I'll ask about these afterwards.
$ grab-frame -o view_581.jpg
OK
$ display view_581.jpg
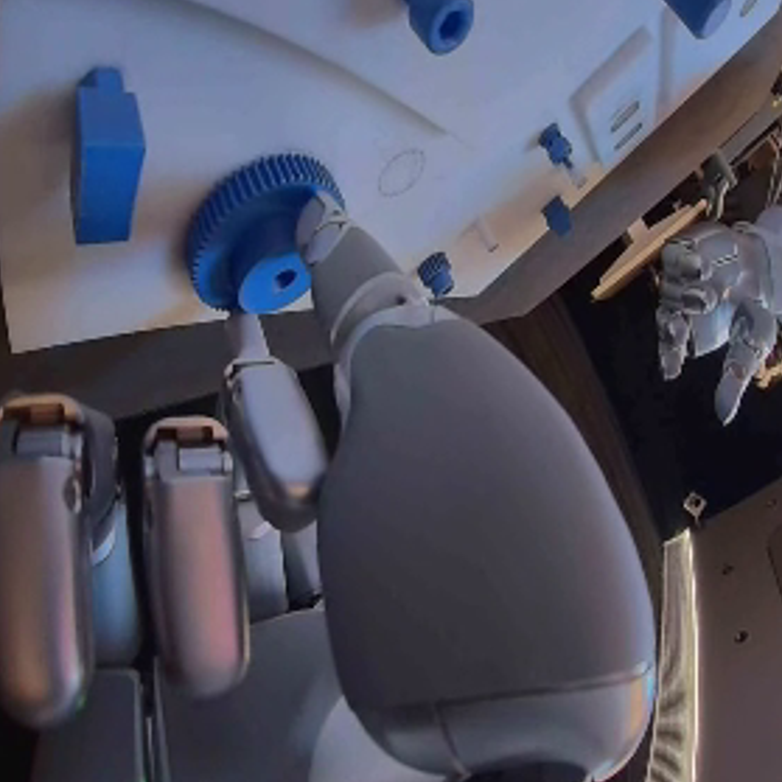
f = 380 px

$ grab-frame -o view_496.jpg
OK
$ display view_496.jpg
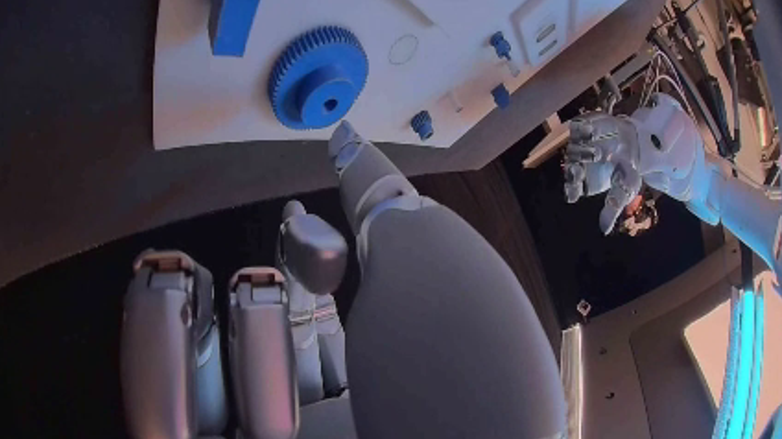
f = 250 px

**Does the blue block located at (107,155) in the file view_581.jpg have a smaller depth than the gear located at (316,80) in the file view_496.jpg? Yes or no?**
Yes

